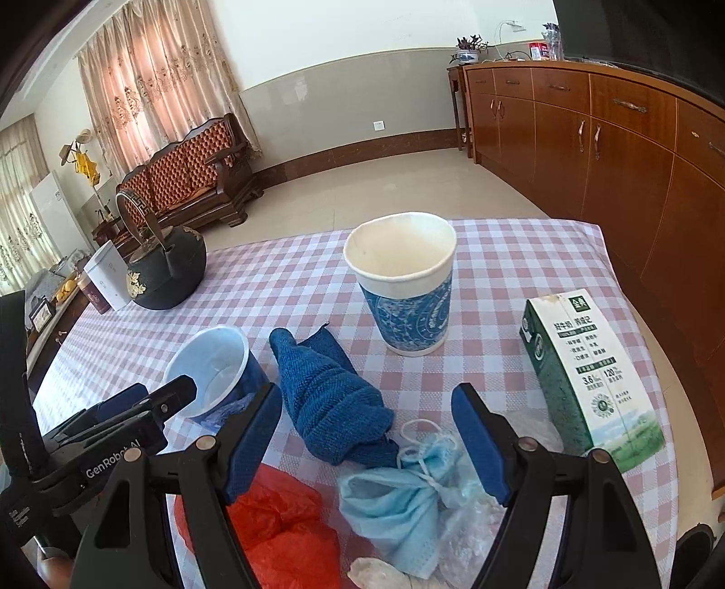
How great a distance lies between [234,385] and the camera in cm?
15.5

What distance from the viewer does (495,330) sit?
19.7 centimetres

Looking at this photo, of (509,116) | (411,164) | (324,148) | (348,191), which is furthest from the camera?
(324,148)

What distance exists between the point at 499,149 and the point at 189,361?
1.767 meters

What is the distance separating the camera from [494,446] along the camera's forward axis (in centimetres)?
7.0

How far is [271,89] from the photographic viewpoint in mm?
1631

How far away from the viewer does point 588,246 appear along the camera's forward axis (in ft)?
0.768

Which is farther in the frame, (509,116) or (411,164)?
(411,164)

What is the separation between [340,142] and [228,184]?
40.07 inches

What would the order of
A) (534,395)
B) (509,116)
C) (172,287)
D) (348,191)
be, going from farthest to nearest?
(348,191) > (509,116) > (172,287) > (534,395)

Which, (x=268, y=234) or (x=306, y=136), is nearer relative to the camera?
(x=268, y=234)

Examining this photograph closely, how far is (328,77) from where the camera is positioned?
5.280ft

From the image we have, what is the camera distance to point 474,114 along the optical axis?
1408mm

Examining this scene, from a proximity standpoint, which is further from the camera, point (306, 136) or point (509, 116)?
point (306, 136)

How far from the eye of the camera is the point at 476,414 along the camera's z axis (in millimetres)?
86

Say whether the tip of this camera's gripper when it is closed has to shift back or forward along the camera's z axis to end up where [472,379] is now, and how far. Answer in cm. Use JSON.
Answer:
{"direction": "forward", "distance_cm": 4.6}

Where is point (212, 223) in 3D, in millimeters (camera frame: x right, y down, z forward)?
(-1305, -760, 2035)

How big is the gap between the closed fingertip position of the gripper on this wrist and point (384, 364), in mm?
73

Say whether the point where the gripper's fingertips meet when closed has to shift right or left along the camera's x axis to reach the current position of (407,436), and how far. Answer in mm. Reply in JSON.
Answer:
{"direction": "right", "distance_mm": 25}

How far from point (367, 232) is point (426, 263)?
0.044 m

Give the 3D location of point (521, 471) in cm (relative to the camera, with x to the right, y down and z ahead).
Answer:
(4.5, 4.6, 6.1)

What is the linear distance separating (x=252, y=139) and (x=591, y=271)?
2529 mm

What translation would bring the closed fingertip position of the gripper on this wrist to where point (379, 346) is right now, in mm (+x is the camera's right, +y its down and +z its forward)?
(10, -10, 85)

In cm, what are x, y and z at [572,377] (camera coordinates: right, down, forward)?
(11.2, 3.5, 11.7)

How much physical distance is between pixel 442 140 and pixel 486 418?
8.425ft

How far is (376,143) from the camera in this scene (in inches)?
81.35

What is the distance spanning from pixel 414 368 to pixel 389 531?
0.377 ft
